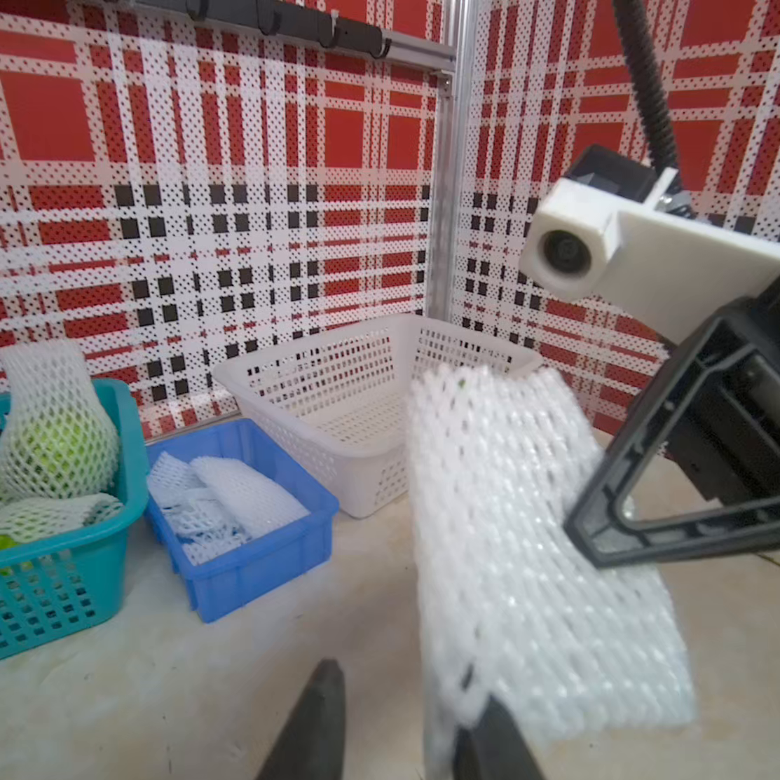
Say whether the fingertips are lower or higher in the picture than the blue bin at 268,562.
lower
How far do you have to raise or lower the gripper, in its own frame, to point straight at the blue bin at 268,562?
down by 0.189 m
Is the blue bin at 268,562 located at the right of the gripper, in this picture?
no
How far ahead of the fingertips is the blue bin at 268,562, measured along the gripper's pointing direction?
~0.234 m
